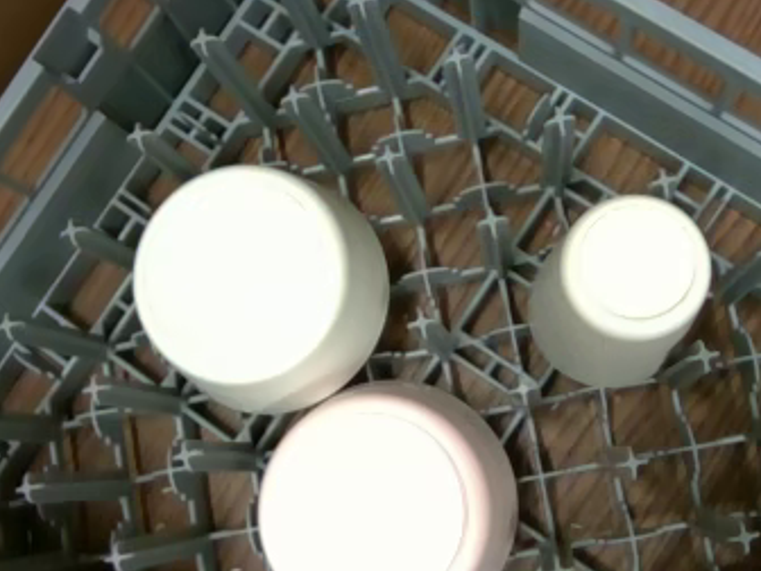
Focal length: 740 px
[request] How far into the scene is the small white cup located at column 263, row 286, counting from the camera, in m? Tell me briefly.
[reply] 0.318 m from the camera.
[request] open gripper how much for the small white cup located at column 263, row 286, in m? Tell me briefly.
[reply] 0.112 m wide.
